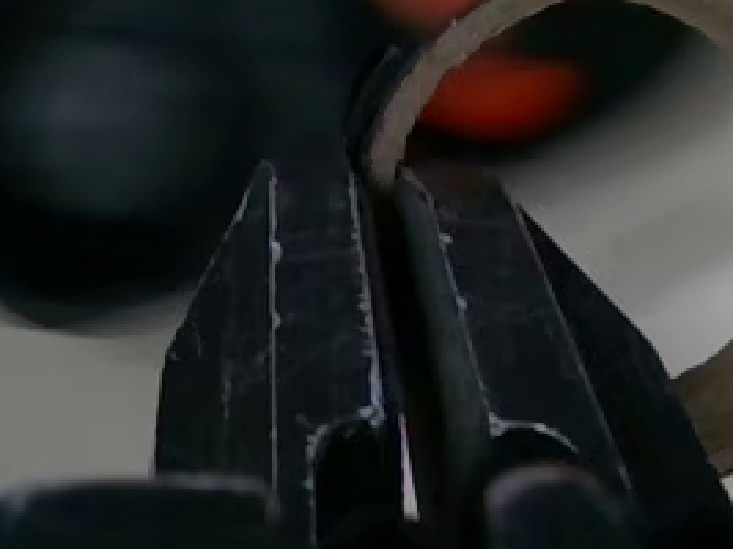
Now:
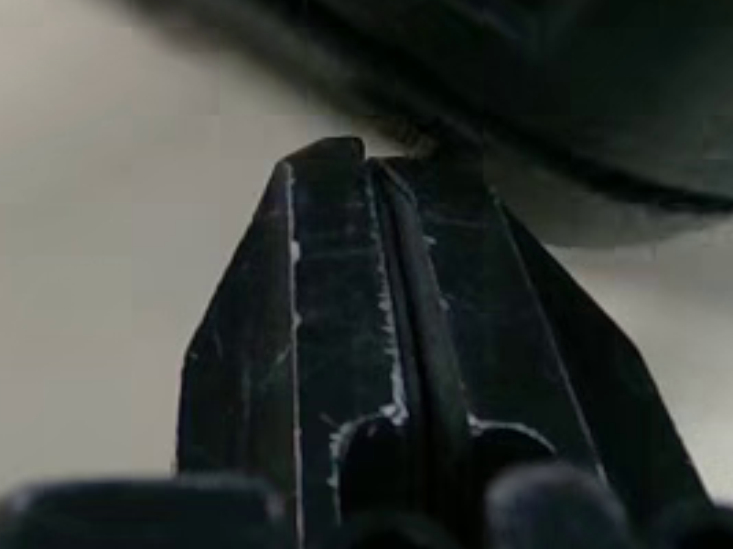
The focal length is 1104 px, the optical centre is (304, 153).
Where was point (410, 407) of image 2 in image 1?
on the gripper
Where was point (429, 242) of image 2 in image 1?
on the gripper
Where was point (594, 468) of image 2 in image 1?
on the gripper
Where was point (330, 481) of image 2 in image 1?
on the gripper
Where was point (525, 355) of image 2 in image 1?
on the gripper
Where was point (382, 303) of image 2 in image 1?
on the gripper
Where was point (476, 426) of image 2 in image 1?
on the gripper
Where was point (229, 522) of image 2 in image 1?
on the gripper
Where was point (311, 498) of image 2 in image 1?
on the gripper
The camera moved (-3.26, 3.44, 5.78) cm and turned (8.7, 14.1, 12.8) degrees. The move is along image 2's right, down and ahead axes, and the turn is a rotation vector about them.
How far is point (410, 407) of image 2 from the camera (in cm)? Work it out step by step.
Same point in image 1: it moves with the camera, so can't triangulate
Depth by eye: about 6.5 cm
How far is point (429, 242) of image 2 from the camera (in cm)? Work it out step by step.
Same point in image 1: it moves with the camera, so can't triangulate
Depth by eye: about 7.7 cm
